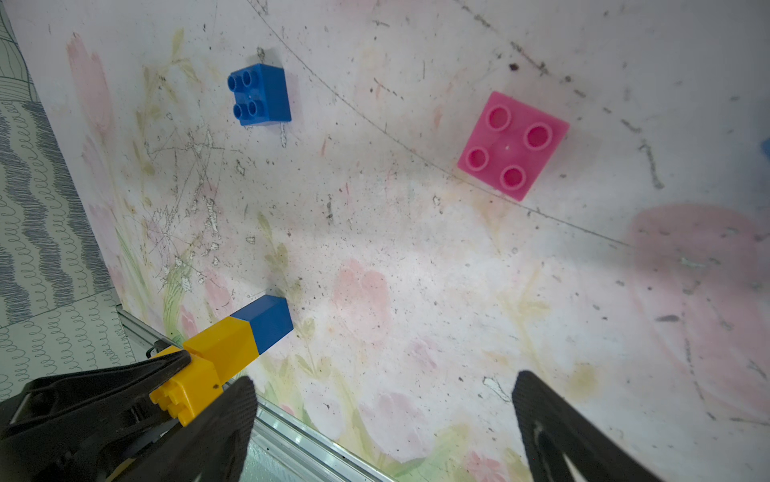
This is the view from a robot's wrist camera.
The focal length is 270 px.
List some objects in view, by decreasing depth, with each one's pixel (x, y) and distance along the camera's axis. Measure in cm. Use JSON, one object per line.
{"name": "blue toy block", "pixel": [268, 317], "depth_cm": 24.2}
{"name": "blue toy block", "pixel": [260, 90], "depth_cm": 17.3}
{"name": "pink toy block", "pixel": [512, 141], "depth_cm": 11.0}

